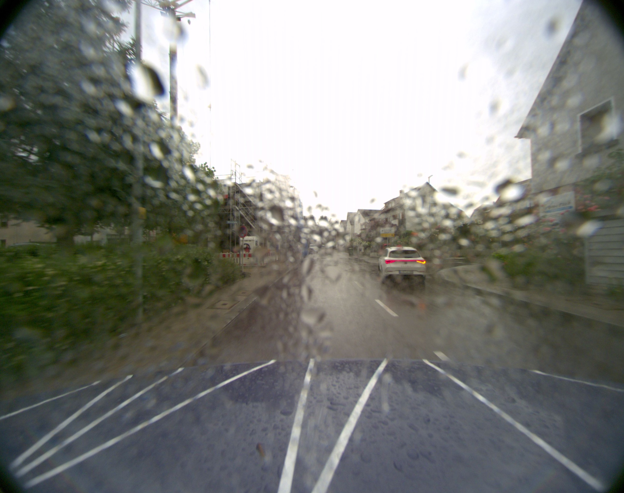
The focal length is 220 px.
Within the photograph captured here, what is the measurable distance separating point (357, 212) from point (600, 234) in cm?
5078

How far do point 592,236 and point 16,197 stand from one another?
12627 millimetres

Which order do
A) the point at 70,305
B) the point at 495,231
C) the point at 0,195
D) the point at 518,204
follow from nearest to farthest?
the point at 70,305
the point at 0,195
the point at 495,231
the point at 518,204

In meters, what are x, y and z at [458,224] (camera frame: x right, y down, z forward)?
(14.83, -2.46, 22.46)

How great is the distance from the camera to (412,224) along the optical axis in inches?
1349

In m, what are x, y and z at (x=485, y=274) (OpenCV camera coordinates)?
(7.99, 1.17, 10.18)

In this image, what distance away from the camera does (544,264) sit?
6.68 meters

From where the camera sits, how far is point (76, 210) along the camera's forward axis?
567 centimetres

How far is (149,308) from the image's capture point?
172 inches

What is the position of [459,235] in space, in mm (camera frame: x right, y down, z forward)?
(15349, -1430, 22918)

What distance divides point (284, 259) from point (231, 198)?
23.8 ft

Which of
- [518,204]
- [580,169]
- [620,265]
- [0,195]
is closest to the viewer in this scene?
[0,195]

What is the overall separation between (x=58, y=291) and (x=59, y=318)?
0.37 metres

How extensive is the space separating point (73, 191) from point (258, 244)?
12.1m

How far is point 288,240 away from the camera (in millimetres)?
24262

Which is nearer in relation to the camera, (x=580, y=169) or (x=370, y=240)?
(x=580, y=169)

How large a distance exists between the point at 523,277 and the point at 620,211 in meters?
2.75

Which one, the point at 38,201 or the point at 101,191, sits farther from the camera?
the point at 101,191

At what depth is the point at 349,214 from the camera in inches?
2465

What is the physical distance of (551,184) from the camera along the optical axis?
30.4ft

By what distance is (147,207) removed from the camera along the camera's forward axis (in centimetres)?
670

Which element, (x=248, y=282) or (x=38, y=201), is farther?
(x=248, y=282)

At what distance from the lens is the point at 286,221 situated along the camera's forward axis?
2040cm
